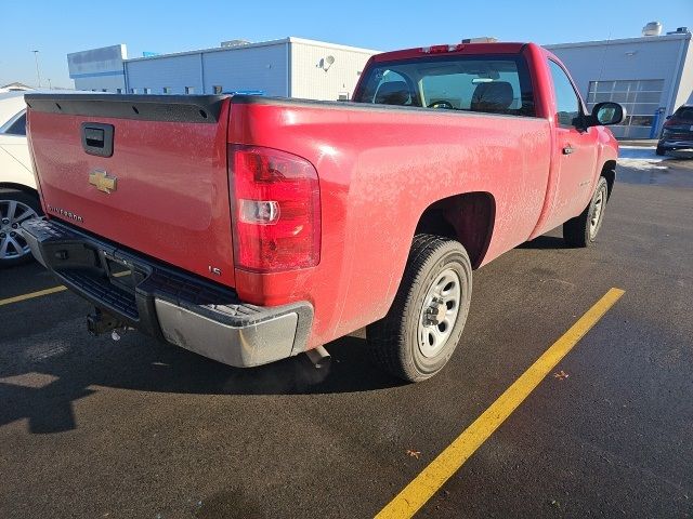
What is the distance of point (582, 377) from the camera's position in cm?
314

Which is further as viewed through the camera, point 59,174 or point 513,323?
point 513,323

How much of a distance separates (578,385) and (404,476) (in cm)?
143

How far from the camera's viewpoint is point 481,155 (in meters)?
2.83

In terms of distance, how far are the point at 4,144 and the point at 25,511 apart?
3794mm

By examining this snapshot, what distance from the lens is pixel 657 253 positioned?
603 centimetres

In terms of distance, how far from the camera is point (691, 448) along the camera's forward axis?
2.49m

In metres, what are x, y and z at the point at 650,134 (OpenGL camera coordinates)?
(17.39, 7.16, -28.19)

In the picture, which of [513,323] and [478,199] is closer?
[478,199]

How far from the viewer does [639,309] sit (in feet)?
14.0

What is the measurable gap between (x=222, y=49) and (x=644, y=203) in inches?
1160

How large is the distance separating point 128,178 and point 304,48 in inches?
1106

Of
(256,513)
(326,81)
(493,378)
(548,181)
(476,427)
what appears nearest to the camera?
(256,513)

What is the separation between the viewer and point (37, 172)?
308 centimetres

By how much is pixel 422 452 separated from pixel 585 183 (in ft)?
11.5

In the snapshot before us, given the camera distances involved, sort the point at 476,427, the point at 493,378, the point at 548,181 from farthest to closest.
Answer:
1. the point at 548,181
2. the point at 493,378
3. the point at 476,427

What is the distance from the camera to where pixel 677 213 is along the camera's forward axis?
870 centimetres

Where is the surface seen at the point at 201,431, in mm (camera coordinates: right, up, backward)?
(-750, -896, -2553)

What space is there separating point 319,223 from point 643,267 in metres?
4.88

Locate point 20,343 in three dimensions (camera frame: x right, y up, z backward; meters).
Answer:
(-2.26, -0.58, -3.41)

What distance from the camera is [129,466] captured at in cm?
230

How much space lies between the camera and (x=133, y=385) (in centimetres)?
294

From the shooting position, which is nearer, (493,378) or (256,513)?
(256,513)
